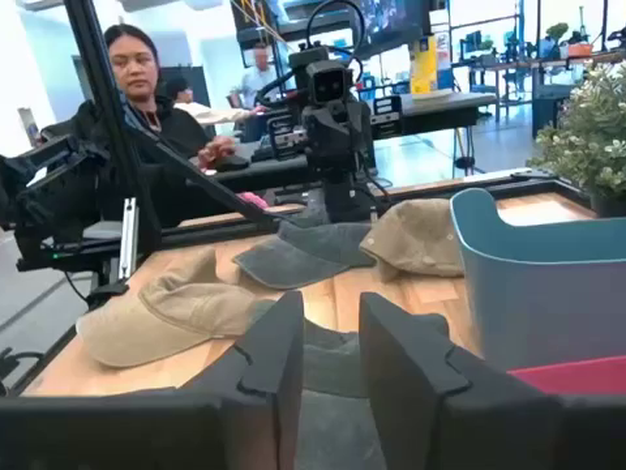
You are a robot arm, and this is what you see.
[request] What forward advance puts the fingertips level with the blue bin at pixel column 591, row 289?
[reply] 133 mm
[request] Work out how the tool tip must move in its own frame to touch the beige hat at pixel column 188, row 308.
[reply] 133 mm left / 190 mm down / 325 mm forward
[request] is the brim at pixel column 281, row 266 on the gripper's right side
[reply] No
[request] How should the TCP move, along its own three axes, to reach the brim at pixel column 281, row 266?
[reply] 30 mm left / 177 mm down / 411 mm forward
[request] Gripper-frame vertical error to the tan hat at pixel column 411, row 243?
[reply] 134 mm down
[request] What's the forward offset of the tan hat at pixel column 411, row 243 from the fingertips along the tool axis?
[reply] 388 mm
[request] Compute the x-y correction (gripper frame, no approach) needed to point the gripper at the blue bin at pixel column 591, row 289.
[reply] 170 mm right / 64 mm down
